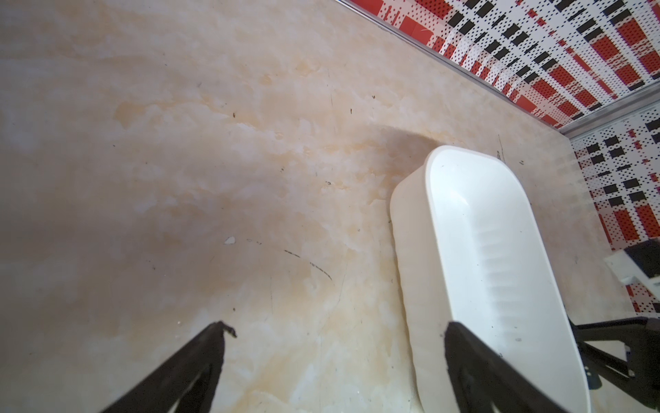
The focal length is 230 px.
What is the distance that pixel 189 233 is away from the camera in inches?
6.40

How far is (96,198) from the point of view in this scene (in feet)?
0.482

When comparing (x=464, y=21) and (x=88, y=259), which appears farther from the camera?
(x=464, y=21)

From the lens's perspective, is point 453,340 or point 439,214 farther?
point 439,214

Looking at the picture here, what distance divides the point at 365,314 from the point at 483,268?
0.174 metres

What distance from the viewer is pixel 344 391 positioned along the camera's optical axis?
0.572 feet

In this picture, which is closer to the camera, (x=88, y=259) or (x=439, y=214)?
(x=88, y=259)

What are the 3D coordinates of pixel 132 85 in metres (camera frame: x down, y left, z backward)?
(-0.086, 0.154, -0.178)

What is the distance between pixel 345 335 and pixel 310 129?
0.595 ft

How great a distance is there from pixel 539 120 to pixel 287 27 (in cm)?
64.7

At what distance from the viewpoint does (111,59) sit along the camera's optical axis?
0.177 meters

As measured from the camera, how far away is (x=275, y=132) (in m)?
0.218

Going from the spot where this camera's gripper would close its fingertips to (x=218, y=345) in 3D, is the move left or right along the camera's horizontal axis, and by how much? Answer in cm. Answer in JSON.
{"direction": "left", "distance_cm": 4.5}

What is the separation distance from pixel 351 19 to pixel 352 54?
7.3cm

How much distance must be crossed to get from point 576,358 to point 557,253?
0.248 m

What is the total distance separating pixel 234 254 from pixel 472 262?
0.268 m

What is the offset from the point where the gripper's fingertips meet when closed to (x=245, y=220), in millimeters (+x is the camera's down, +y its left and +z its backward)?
(-39, 68, -87)

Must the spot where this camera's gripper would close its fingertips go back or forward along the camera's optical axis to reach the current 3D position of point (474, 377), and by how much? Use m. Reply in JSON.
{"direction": "back", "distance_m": 0.019}

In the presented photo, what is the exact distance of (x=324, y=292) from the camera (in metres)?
0.191

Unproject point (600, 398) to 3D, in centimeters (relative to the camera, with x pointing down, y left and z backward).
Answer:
(24.9, -36.8, -31.6)

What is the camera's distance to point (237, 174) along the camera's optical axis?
19.0 centimetres

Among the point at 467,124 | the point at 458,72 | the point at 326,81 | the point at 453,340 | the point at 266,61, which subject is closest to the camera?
the point at 453,340

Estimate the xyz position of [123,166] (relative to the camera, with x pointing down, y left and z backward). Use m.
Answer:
(-0.024, 0.144, -0.159)

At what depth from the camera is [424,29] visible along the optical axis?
1.343 feet

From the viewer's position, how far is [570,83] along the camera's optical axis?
1.678 feet

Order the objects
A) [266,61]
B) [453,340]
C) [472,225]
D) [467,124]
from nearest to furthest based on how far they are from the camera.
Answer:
[453,340] < [266,61] < [472,225] < [467,124]

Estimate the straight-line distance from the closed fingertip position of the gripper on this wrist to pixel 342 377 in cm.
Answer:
11.1
